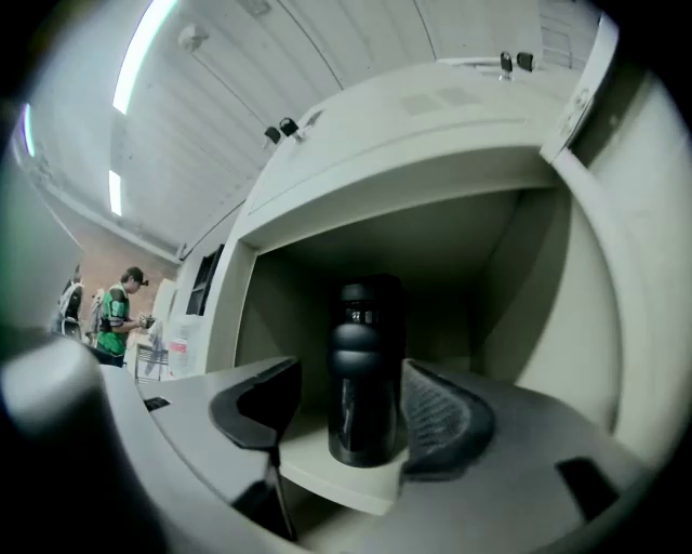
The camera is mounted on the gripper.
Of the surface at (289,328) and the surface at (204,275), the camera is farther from the surface at (204,275).
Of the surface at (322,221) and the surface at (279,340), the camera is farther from the surface at (279,340).
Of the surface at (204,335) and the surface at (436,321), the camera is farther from the surface at (436,321).
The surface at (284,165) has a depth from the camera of 17.6 cm.
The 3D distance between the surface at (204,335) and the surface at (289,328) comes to 9.1 cm.
